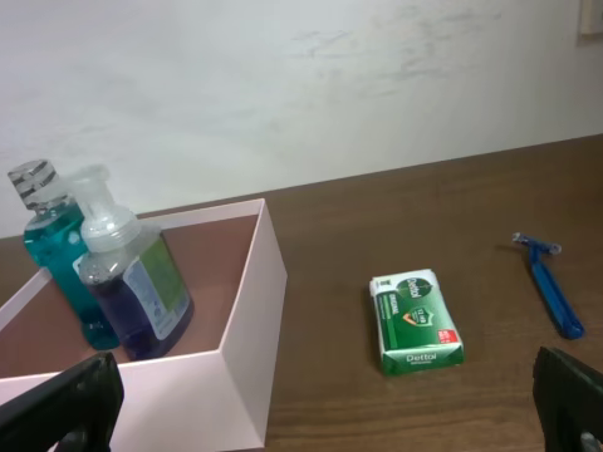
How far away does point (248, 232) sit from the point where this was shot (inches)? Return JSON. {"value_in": 15.7}
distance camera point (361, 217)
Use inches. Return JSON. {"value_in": 20.0}
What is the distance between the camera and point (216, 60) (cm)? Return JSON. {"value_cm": 55.9}
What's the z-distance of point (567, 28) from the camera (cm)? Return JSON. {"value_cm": 51.5}
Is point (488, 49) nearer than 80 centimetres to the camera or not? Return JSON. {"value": true}
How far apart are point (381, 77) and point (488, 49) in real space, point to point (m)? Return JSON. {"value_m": 0.145}
